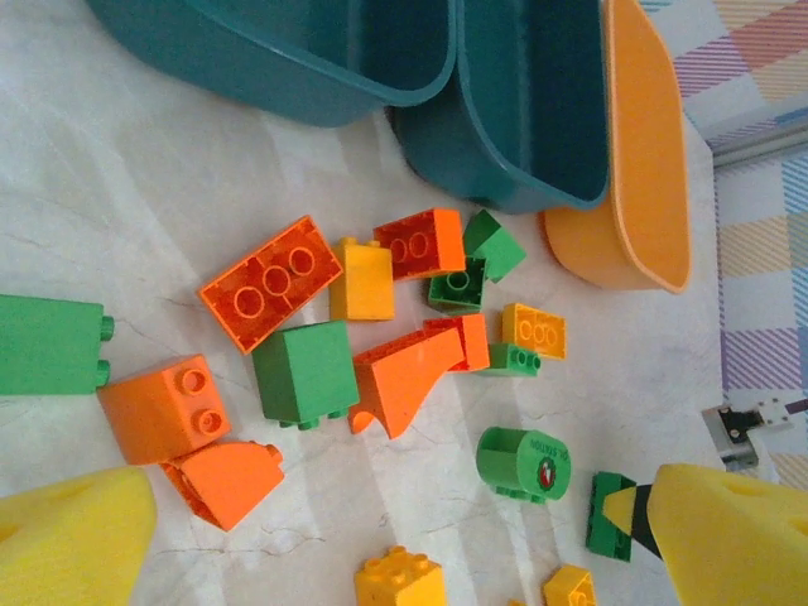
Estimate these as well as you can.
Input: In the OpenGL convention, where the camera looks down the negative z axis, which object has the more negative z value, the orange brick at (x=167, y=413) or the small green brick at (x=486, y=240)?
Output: the small green brick
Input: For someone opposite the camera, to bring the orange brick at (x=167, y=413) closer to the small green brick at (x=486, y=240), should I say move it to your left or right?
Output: left
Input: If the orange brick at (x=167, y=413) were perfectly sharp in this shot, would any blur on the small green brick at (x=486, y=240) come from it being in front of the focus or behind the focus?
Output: behind the focus
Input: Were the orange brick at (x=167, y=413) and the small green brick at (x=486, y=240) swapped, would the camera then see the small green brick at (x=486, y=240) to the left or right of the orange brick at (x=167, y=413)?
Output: left
